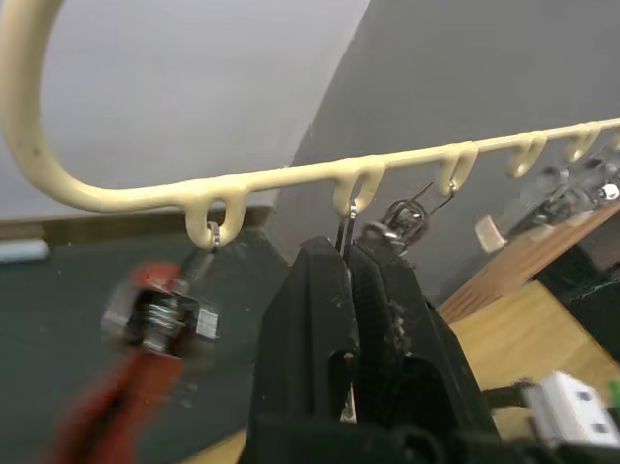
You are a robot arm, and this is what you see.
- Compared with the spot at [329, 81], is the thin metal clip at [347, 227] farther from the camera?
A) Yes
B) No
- B) No
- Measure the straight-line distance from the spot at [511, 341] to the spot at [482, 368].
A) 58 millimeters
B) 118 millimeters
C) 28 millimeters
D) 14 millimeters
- A) 58 millimeters
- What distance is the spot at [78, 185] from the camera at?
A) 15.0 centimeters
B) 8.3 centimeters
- B) 8.3 centimeters
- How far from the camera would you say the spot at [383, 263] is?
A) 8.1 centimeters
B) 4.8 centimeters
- A) 8.1 centimeters
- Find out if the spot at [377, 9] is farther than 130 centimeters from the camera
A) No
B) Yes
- A) No
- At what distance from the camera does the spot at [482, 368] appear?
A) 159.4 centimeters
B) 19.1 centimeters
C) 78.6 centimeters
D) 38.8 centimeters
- D) 38.8 centimeters
